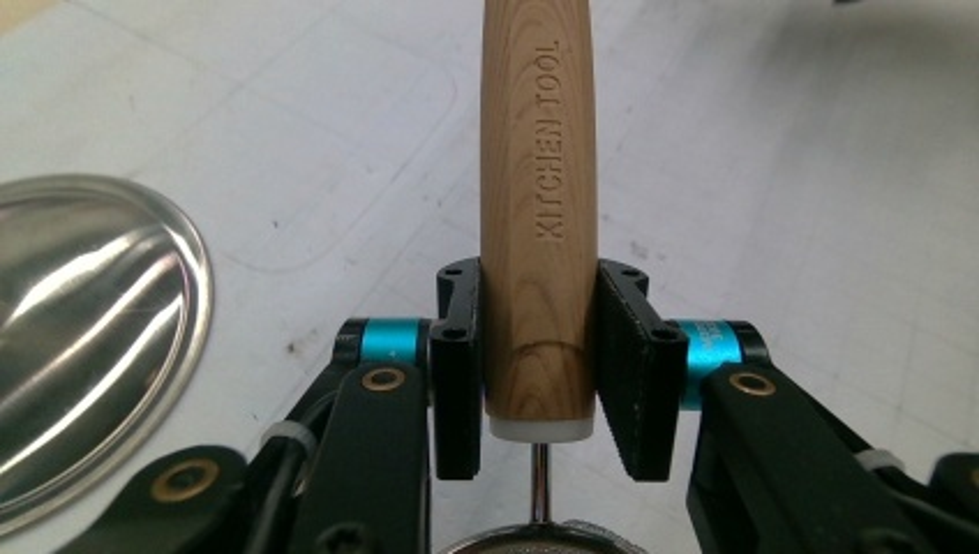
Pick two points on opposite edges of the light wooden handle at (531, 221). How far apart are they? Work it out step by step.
Actual size ≈ 2.2 cm
Edges: (481, 221), (596, 221)
Size in the image = 596 - 481 = 115 px
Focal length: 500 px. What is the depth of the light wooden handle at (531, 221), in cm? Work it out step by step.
Distance = focal length * actual size / size in the image = 500 * 2.2 / 115 = 9.6 cm
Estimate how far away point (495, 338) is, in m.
0.10
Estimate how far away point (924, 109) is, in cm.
26.7
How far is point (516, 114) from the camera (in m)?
0.09
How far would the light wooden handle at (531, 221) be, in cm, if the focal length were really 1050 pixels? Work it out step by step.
Distance = focal length * actual size / size in the image = 1050 * 2.2 / 115 = 20.1 cm
